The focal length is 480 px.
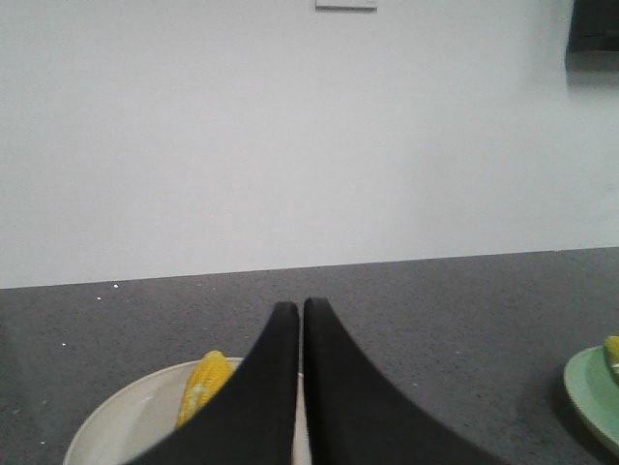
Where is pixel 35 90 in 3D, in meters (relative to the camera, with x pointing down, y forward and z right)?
(-0.153, 0.583, -0.319)

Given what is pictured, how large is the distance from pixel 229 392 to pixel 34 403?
16.71 inches

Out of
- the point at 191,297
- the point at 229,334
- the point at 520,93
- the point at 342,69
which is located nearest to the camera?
the point at 229,334

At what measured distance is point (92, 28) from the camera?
57.6 centimetres

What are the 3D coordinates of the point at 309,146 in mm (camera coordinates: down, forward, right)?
(-97, 669, 16)

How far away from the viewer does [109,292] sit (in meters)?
0.616

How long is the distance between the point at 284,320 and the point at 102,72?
22.81 inches

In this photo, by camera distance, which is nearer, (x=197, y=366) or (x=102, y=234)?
(x=197, y=366)

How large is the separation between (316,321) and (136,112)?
22.60 inches

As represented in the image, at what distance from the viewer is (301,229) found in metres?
0.702

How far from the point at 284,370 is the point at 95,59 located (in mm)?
601

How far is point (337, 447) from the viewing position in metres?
0.060

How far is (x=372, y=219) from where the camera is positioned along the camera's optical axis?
0.721 meters

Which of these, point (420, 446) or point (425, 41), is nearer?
point (420, 446)

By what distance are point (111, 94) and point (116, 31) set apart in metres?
0.075

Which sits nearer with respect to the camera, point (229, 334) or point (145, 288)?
point (229, 334)

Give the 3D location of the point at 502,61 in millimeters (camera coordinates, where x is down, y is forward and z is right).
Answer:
(-222, 690, 293)

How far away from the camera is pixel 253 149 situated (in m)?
0.654

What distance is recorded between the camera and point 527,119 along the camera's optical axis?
724 millimetres

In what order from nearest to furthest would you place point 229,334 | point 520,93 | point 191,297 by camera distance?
1. point 229,334
2. point 191,297
3. point 520,93

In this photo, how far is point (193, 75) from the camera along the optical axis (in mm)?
613

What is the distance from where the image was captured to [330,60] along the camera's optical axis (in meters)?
0.642

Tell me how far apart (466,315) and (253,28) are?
17.48 inches
